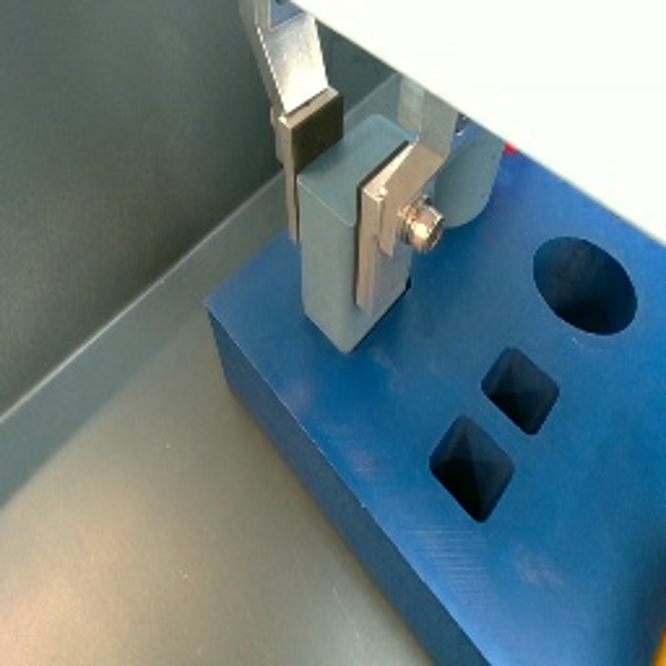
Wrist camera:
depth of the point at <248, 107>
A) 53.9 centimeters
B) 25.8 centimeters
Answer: B
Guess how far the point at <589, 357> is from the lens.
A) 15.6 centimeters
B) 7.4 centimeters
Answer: A
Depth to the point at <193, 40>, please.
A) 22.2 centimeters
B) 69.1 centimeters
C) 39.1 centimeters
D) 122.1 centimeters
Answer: A
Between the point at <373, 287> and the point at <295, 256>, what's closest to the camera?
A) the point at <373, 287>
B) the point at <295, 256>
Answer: A
